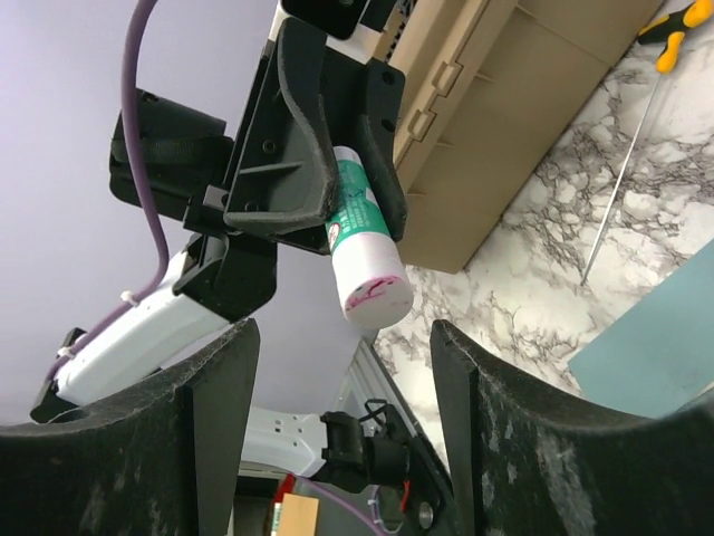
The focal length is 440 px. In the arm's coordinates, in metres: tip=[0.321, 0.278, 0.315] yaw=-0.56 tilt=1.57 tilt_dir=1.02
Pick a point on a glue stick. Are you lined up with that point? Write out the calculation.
Glue stick: at (373, 284)
Spot straight below the gripper: right of the image
Offset right in the image ≈ 0.039 m, ignoring height (the point only appears left of the landing spot because of the viewpoint)
Offset up in the image ≈ -0.011 m
Image right, in the arm's axes = (cos(yaw), sin(yaw)) = (cos(-0.56), sin(-0.56)) = (0.847, -0.531)
Image up, in the arm's axes = (-sin(yaw), cos(yaw)) = (0.531, 0.847)
Move = offset right × image right + offset up × image up = 0.039 × (0.847, -0.531) + (-0.011) × (0.531, 0.847) = (0.027, -0.030) m
Goal = tip + move = (0.321, 0.278) + (0.027, -0.030) = (0.348, 0.248) m
Length of the move = √(0.027² + (-0.030)²) = 0.040 m
Lined up (within 0.02 m)? 0.040 ≥ 0.02, so no
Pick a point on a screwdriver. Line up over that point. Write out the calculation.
Screwdriver: at (667, 30)
Spot straight below the gripper: right of the image
Offset right in the image ≈ 0.098 m, ignoring height (the point only appears left of the landing spot because of the viewpoint)
Offset up in the image ≈ 0.335 m
Image right, in the arm's axes = (cos(yaw), sin(yaw)) = (cos(-0.56), sin(-0.56)) = (0.847, -0.531)
Image up, in the arm's axes = (-sin(yaw), cos(yaw)) = (0.531, 0.847)
Move = offset right × image right + offset up × image up = 0.098 × (0.847, -0.531) + 0.335 × (0.531, 0.847) = (0.261, 0.232) m
Goal = tip + move = (0.321, 0.278) + (0.261, 0.232) = (0.582, 0.510) m
Length of the move = √(0.261² + 0.232²) = 0.349 m
Already lined up (within 0.02 m)? 0.349 ≥ 0.02, so no
